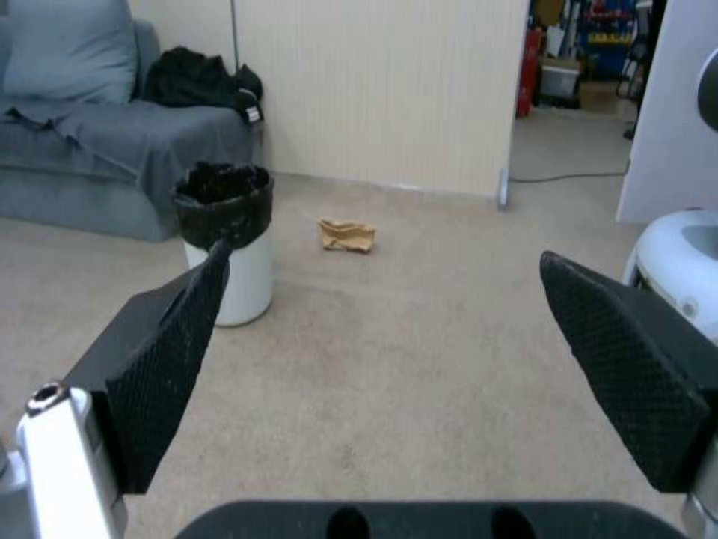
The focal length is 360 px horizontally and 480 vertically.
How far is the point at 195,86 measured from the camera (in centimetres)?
165.8

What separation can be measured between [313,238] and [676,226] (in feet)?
3.354

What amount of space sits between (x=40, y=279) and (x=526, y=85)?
12.519 feet

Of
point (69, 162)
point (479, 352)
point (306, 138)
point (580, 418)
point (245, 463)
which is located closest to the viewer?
point (245, 463)

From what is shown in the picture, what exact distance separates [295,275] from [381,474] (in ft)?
2.031

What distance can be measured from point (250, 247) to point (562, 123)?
329.3 centimetres

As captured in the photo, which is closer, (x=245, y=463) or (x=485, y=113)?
(x=245, y=463)

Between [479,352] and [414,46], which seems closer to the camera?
[479,352]

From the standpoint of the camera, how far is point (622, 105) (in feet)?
13.649

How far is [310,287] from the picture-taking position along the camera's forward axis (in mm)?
1069

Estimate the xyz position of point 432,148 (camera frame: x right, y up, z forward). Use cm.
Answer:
(34.2, 42.8, 171.9)

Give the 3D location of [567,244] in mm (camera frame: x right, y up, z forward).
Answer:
(759, 70, 1329)

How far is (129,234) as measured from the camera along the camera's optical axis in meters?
1.307

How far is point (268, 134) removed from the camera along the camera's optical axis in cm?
187.8

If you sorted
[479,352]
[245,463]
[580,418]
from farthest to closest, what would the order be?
[479,352], [580,418], [245,463]

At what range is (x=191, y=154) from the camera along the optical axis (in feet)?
4.256

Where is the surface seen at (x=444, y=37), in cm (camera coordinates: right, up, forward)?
(36.5, 75.3, 156.6)

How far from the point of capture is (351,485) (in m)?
0.598

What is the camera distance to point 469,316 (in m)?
0.973

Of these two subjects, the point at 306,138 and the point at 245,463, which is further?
the point at 306,138

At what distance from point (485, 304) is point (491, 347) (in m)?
0.165

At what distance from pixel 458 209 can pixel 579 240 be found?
469mm

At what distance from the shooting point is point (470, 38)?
1548 mm
